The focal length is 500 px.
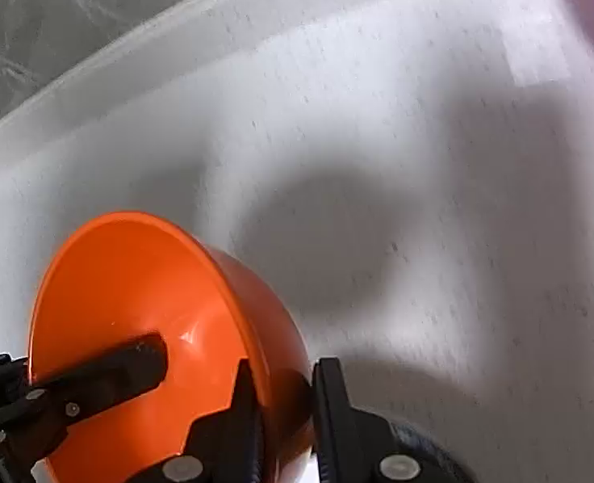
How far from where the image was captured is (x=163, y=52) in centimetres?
37.3

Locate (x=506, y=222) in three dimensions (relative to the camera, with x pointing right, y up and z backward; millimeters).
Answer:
(110, 10, -243)

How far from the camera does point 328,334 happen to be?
279 millimetres

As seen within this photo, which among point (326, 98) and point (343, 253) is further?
point (326, 98)

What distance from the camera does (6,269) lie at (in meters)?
0.505

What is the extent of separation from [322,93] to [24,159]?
409 mm

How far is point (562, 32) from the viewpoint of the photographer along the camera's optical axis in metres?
0.247

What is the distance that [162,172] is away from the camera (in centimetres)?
39.0

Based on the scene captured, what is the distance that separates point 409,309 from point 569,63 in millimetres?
171

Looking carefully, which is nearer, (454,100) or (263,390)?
(263,390)

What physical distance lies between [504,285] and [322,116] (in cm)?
16.2

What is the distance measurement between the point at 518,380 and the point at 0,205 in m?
0.604

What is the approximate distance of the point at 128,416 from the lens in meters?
0.175

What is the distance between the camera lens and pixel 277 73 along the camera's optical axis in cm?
35.3

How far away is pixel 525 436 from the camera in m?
0.209

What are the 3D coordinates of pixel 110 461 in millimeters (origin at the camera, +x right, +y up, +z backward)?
(-70, -83, -164)

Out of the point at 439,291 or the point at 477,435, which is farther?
the point at 439,291

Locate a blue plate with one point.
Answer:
(423, 448)
